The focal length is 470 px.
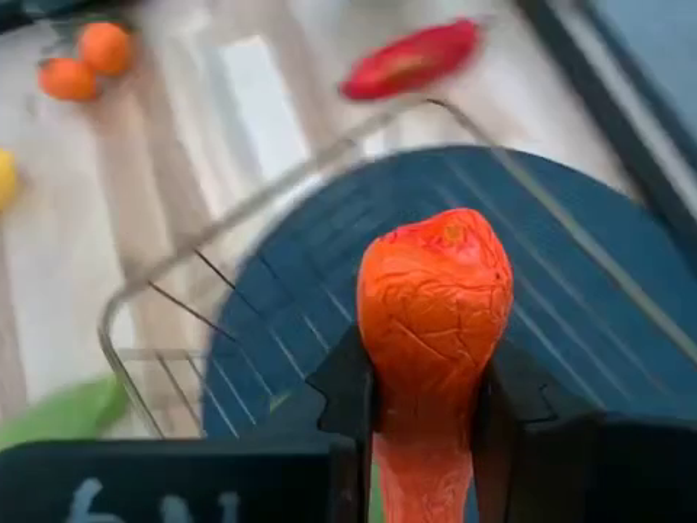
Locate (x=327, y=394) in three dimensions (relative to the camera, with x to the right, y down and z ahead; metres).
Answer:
(-0.003, 0.020, 0.070)

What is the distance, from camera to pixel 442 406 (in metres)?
0.087

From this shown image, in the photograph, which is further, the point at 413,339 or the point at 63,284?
the point at 63,284

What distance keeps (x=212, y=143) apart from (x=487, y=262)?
372 mm

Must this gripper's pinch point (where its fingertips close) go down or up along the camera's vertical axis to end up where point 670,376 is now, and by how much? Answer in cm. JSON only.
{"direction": "down", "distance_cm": 6.0}

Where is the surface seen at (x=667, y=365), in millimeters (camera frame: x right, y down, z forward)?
(220, 72, 317)

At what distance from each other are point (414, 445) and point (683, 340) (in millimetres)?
319

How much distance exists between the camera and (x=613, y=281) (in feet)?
1.112

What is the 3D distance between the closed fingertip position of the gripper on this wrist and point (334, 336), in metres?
0.241

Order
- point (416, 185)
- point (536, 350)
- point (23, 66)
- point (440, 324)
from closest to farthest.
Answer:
point (440, 324) → point (536, 350) → point (416, 185) → point (23, 66)

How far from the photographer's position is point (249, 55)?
436 millimetres

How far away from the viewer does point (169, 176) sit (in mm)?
403

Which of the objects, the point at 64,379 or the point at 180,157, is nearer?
the point at 64,379

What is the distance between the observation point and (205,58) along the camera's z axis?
17.29 inches

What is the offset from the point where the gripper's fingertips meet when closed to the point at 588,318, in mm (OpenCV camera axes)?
(160, 22, 224)

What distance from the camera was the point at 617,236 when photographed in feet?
1.145

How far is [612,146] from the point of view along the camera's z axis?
377 millimetres

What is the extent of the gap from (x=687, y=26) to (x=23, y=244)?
0.602 meters

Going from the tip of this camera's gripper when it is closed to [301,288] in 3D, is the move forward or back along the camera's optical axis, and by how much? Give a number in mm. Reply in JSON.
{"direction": "forward", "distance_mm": 251}

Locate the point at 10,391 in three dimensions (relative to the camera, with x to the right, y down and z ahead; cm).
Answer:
(-25.4, 9.8, 35.6)

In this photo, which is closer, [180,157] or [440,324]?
[440,324]

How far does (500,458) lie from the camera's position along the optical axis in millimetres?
69

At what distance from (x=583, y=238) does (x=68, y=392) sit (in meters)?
0.382

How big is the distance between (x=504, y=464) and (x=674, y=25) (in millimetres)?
495

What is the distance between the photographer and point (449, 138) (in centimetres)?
39.2

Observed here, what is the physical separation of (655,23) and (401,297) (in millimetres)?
475

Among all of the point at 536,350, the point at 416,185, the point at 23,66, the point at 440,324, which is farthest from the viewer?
the point at 23,66
